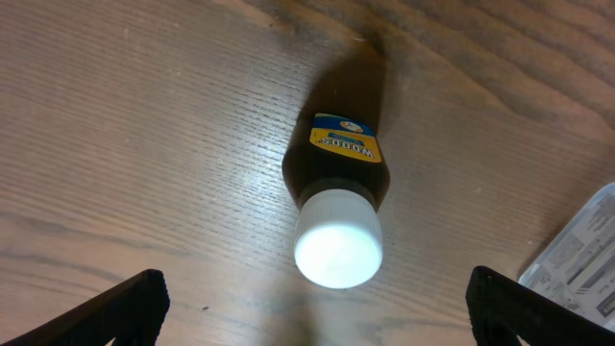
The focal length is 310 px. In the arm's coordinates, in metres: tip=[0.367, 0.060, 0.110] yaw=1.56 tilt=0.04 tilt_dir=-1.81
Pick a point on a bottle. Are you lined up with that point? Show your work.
Bottle: pixel (333, 166)
Where the gripper would land: (308, 260)
Error right in the image ≈ 0.008 m
Error up in the image ≈ 0.018 m
Image right, in the arm's axes = (cos(yaw), sin(yaw)) = (cos(1.56), sin(1.56)) = (0.011, 1.000)
Image up, in the arm's axes = (-sin(yaw), cos(yaw)) = (-1.000, 0.011)
Move = error right × image right + error up × image up = 0.008 × (0.011, 1.000) + 0.018 × (-1.000, 0.011) = (-0.018, 0.008) m
New position = tip + move = (0.367, 0.060) + (-0.018, 0.008) = (0.349, 0.068) m
Length of the move = √((-0.018)² + 0.008²) = 0.01970 m
Lined up (within 0.02 m)? 0.01970 < 0.02, so yes
